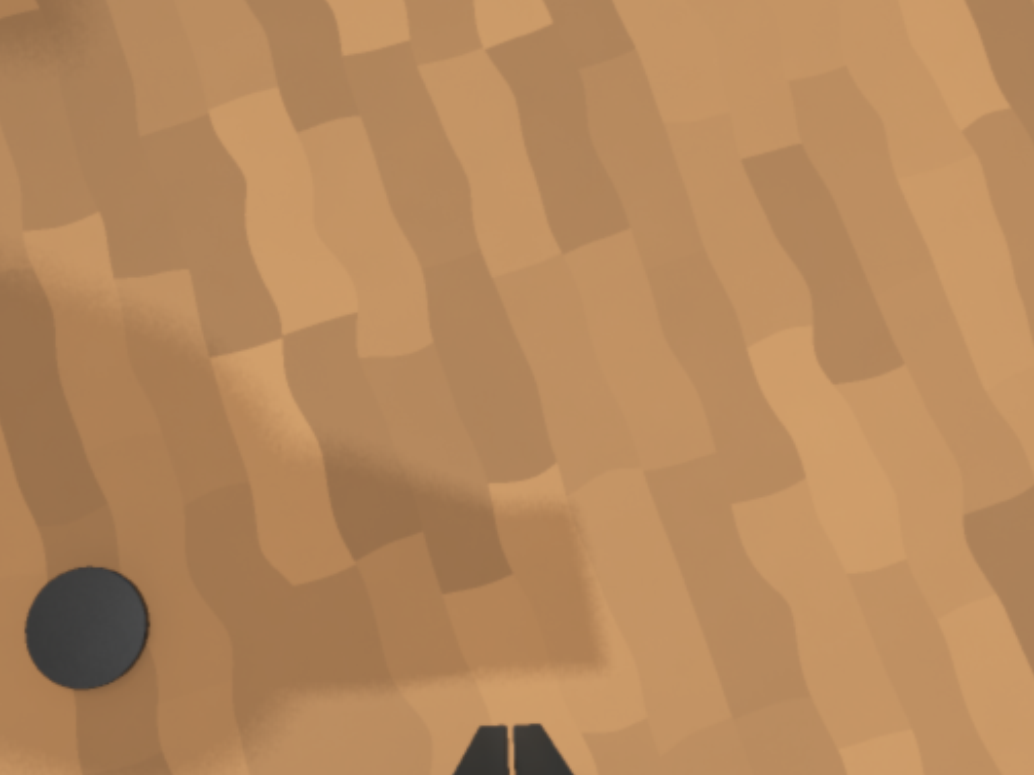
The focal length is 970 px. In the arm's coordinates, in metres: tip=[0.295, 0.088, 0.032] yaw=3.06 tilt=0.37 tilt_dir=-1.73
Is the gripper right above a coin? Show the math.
Coin: at (87, 628)
Where the gripper would land: (506, 721)
Gap right in the picture ≈ -0.073 m
Gap up in the picture ≈ 0.018 m
Picture right, in the arm's axes = (cos(yaw), sin(yaw)) = (cos(3.06), sin(3.06)) = (-0.997, 0.082)
Picture up, in the arm's axes = (-sin(yaw), cos(yaw)) = (-0.082, -0.997)
Move = gap right · picture right + gap up · picture up = -0.073 · (-0.997, 0.082) + 0.018 · (-0.082, -0.997) = (0.071, -0.024) m
Target = tip + move = (0.295, 0.088) + (0.071, -0.024) = (0.366, 0.064) m
Distance to move = √(0.071² + (-0.024)²) = 0.075 m
Lined up (within 0.02 m)? 0.075 ≥ 0.02, so no
